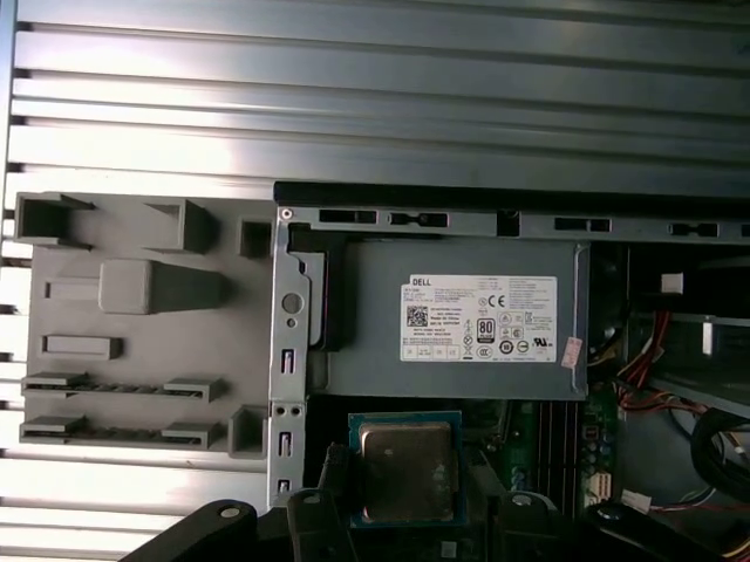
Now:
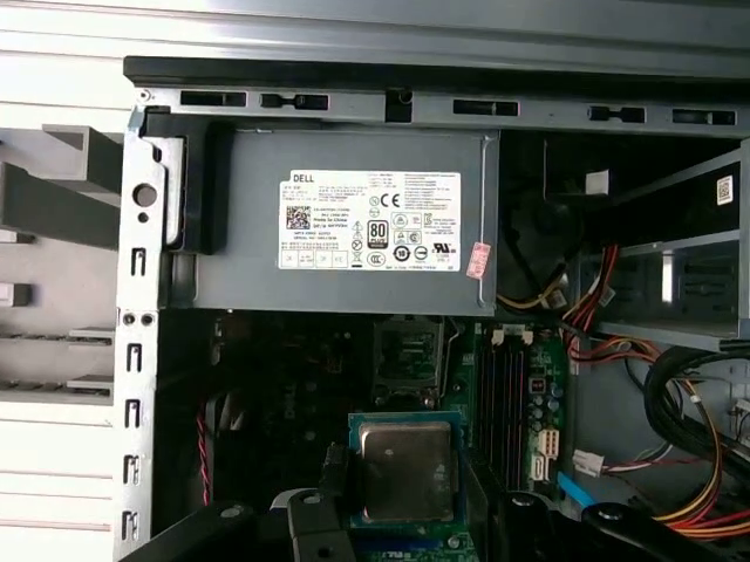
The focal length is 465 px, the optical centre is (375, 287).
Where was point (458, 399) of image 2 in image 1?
[517, 445]
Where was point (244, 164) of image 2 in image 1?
[370, 270]
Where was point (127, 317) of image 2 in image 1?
[278, 409]
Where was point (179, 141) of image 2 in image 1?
[321, 255]
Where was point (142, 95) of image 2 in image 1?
[286, 213]
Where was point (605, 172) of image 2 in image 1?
[680, 274]
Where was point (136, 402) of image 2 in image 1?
[286, 481]
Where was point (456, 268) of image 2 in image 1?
[553, 359]
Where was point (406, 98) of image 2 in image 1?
[510, 213]
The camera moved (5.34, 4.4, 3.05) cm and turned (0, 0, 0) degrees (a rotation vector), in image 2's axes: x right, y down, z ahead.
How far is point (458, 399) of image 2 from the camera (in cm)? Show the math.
Match in image 1: (517, 445)
Lens distortion: small
With the camera's turn undone = (517, 445) rotated by (0, 0, 0) degrees = (517, 445)
Disparity in x = 517 - 458 = 59 px
Pixels from centre = 517 - 375 = 142 px
Depth = (focal length × move right - pixels from centre × move ahead) / disparity = (465 × 5.34 - 142 × 3.05) / 59 = (2483.1 - 433.1) / 59 = 2050 / 59 = 34.7 cm
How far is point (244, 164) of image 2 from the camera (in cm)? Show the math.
Match in image 1: (370, 270)
Lens distortion: small
With the camera's turn undone = (370, 270) rotated by (0, 0, 0) degrees = (370, 270)
Disparity in x = 370 - 244 = 126 px
Pixels from centre = 370 - 375 = -5 px
Depth = (focal length × move right - pixels from centre × move ahead) / disparity = (465 × 5.34 - (-5) × 3.05) / 126 = (2483.1 - (-15.25)) / 126 = 2498.35 / 126 = 19.8 cm
